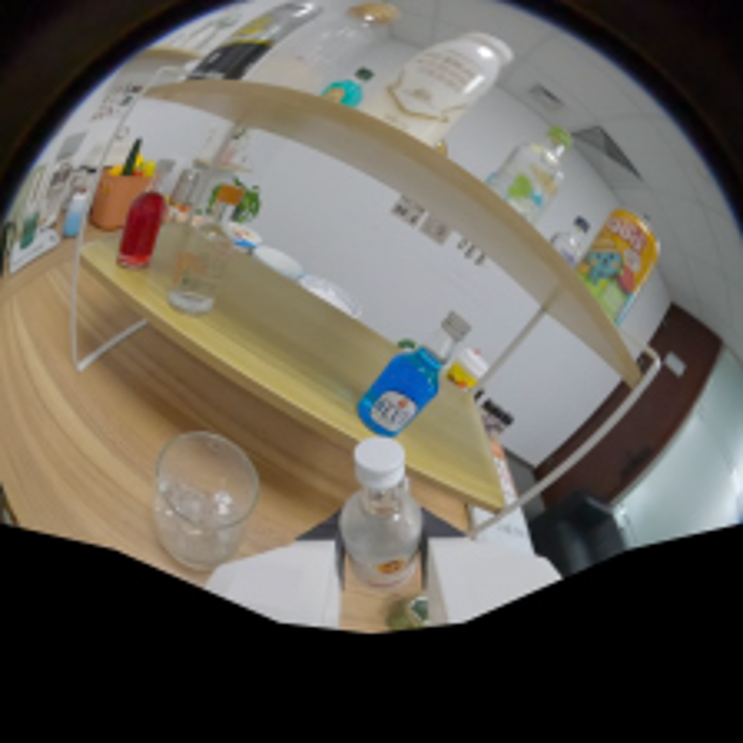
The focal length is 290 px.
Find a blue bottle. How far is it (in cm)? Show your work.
Position in the image: (409, 383)
Edge pixels: (373, 425), (462, 318)
Apparent size = √((462 − 373)² + (425 − 318)²) = 139 px
Physical size ≈ 9.5 cm
Depth = focal length × physical size / apparent size = 290 × 9.5 / 139 = 19.8 cm
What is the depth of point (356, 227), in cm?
176.1
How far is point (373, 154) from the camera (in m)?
0.14
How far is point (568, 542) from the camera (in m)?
1.19
